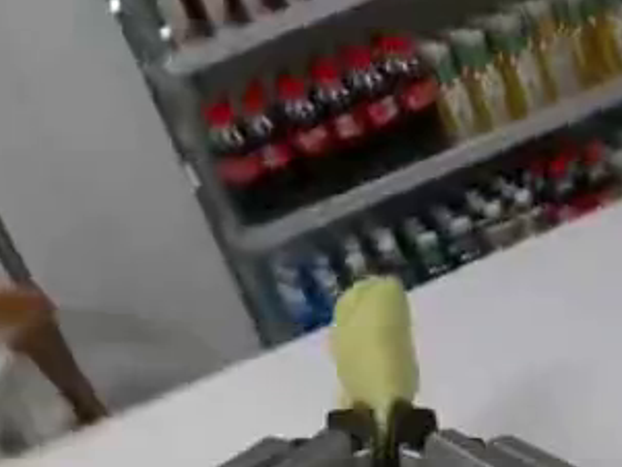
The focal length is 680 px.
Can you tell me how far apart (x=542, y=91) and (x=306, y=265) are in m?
0.599

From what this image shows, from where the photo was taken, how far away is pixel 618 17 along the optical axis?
1.298 metres

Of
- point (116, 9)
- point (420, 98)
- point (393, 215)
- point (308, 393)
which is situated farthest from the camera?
point (393, 215)

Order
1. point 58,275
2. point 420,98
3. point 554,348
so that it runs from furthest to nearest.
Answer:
point 58,275 → point 420,98 → point 554,348

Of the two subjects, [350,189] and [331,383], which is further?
[350,189]

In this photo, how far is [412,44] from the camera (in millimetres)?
1271

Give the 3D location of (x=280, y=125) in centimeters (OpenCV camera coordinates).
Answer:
(-5.8, -20.5, 130.6)

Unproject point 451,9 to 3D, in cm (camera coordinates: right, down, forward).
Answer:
(33.0, -52.5, 159.9)

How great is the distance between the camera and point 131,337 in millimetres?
1945

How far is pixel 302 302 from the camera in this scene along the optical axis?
1361mm

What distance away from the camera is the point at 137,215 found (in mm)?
1855

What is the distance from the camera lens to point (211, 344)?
77.38 inches

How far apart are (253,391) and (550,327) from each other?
241 millimetres

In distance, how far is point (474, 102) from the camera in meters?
1.316

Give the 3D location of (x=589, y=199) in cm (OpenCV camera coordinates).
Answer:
(55.8, -6.8, 134.1)

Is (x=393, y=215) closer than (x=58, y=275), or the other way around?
(x=393, y=215)

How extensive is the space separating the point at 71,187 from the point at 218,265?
43.7 centimetres

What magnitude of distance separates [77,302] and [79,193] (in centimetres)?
31.0

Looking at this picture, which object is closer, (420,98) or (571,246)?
(571,246)

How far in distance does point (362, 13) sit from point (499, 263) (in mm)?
1111

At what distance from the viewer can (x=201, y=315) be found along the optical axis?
6.366 ft

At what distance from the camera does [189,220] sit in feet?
6.104

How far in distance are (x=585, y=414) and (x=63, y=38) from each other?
167.7cm
